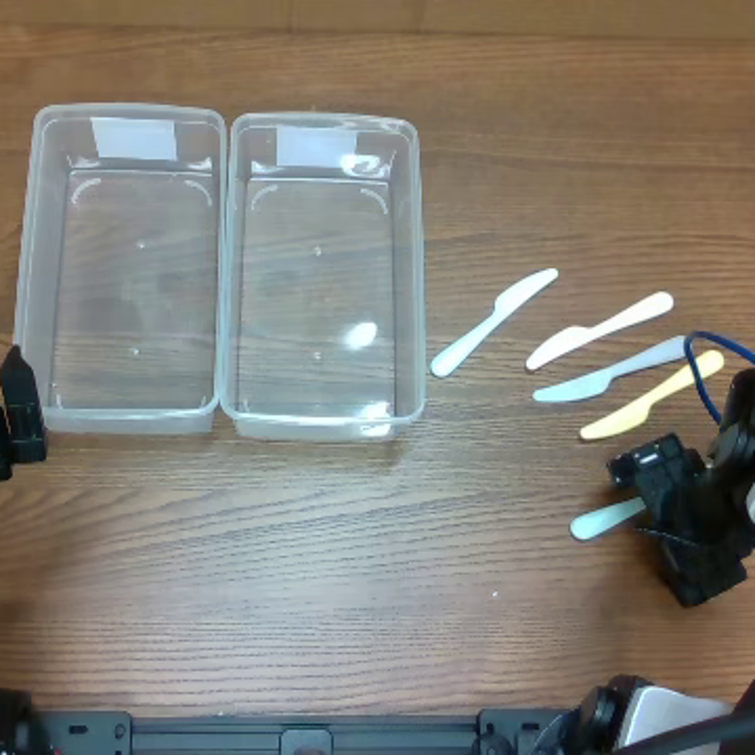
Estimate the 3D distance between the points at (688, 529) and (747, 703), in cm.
29.7
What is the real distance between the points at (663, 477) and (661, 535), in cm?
5.1
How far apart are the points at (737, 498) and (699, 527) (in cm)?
11.5
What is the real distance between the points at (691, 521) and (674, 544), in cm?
4.7
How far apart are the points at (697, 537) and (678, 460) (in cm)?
7.8
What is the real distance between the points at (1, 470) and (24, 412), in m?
0.04
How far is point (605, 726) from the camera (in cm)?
71.6
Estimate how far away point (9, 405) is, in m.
0.61
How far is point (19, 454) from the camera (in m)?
0.63
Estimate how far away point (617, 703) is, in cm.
71.9
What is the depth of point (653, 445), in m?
0.86
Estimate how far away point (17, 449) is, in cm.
62.9
